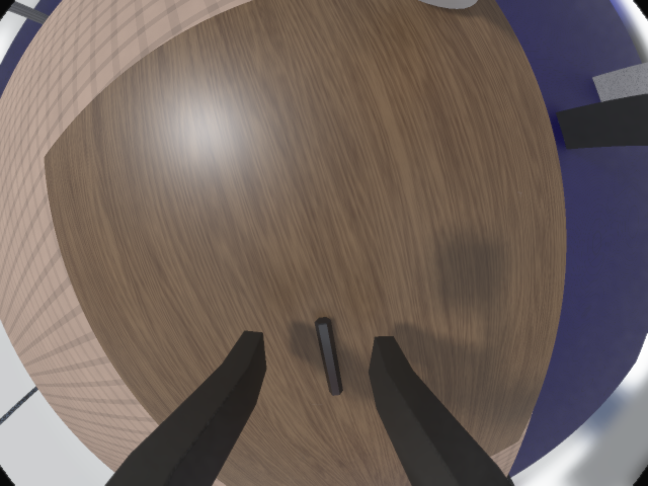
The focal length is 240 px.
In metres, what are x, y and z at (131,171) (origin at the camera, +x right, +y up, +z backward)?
(-0.124, 0.046, -0.118)

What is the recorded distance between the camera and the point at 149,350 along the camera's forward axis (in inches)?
5.77

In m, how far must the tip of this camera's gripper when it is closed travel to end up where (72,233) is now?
0.22

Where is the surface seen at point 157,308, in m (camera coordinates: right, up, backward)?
(-0.115, -0.045, -0.138)

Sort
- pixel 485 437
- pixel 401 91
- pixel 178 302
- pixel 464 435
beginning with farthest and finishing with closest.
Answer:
1. pixel 485 437
2. pixel 178 302
3. pixel 401 91
4. pixel 464 435

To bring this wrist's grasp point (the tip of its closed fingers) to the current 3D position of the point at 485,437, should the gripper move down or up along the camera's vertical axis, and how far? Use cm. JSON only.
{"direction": "down", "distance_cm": 17.1}

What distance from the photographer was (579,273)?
0.90 m

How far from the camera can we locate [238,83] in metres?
0.11

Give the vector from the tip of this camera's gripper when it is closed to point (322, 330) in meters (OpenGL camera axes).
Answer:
(0.002, 0.006, -0.020)

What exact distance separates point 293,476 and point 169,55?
39.6 cm

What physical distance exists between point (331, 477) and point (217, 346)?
0.694 ft

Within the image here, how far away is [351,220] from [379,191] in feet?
0.07

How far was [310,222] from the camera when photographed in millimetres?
124

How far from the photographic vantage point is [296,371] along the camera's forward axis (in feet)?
0.47

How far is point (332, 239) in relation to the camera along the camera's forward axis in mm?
126

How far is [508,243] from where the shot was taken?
0.411ft

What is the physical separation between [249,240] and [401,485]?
353mm

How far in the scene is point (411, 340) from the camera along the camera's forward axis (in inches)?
5.48

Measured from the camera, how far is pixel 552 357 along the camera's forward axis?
1033 mm

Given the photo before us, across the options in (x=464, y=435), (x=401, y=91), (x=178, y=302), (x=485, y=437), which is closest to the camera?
(x=464, y=435)

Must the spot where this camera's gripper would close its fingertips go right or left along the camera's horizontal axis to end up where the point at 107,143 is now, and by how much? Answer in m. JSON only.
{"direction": "left", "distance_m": 0.148}

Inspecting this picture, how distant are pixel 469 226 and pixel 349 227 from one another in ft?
0.23

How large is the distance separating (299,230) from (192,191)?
0.212ft

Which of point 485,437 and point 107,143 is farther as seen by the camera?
point 485,437

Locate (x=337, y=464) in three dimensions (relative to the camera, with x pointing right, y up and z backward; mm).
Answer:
(14, -223, -175)

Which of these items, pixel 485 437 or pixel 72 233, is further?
pixel 485 437
